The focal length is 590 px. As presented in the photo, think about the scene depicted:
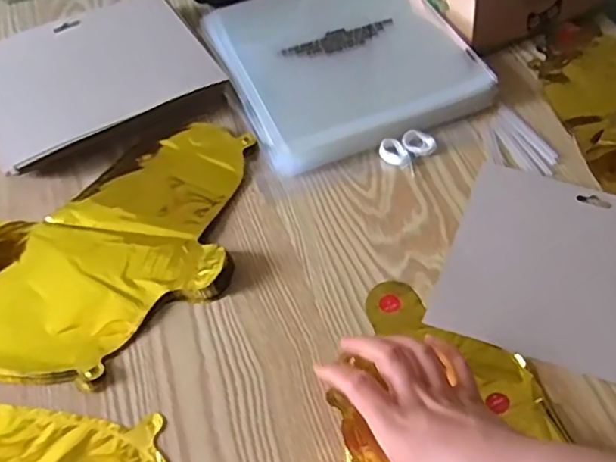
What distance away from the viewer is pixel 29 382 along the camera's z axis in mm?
430

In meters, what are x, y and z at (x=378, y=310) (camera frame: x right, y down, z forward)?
(0.053, 0.059, 0.431)

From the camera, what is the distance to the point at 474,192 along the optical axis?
1.601ft

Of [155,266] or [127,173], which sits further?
[127,173]

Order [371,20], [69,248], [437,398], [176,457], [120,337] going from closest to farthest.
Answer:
[437,398]
[176,457]
[120,337]
[69,248]
[371,20]

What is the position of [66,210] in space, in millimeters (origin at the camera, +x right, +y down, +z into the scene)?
(-195, -14, 525)

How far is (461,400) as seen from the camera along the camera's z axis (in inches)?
13.62

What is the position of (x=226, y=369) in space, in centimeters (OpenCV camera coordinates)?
(-5.5, 9.7, 41.9)

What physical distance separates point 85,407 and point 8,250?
16.6 centimetres

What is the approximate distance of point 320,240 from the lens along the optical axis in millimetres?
478

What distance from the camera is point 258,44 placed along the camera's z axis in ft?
1.972

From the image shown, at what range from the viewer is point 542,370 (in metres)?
0.387

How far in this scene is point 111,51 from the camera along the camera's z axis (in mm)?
627

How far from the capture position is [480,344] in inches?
15.76

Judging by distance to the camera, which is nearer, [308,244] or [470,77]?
[308,244]

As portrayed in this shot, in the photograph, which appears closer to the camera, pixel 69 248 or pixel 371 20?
pixel 69 248

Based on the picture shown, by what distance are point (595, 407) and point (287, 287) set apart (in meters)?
0.234

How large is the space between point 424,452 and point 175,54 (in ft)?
1.538

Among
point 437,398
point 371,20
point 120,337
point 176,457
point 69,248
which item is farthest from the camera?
point 371,20

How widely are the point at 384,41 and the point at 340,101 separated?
0.091 metres

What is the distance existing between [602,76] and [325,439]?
1.450 feet

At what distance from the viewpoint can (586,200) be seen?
46.6cm

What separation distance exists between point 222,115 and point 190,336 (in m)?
0.238
